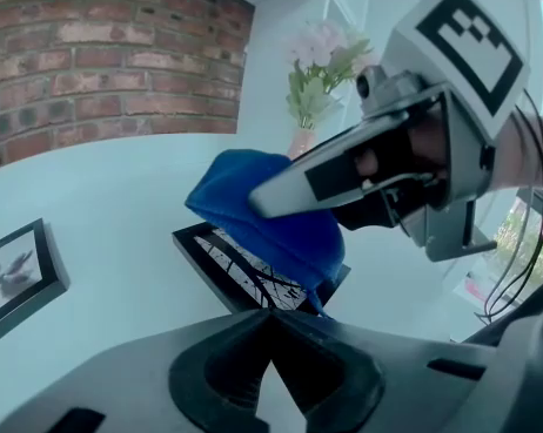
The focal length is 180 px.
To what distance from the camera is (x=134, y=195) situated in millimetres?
247

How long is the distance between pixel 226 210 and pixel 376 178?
3.84 inches

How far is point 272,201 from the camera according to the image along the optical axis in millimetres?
115

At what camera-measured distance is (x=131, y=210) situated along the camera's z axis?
0.209 meters

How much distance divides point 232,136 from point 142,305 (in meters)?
0.525

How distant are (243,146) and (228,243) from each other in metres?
0.434

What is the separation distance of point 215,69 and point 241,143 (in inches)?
9.93

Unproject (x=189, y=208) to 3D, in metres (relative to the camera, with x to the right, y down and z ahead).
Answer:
(-0.063, -0.007, 0.129)

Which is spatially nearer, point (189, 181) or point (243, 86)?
point (189, 181)

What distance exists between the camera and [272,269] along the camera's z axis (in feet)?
0.513

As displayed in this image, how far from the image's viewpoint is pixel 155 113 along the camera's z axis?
0.381 meters

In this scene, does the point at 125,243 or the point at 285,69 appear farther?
the point at 285,69

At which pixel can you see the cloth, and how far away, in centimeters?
(262, 222), 12.6 centimeters

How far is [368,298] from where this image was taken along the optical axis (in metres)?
0.154

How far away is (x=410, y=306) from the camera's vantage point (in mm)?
150

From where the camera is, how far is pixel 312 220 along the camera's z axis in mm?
127

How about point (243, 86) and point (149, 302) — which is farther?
point (243, 86)

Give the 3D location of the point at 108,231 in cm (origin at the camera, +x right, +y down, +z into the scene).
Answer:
(-19.2, 1.6, 16.3)
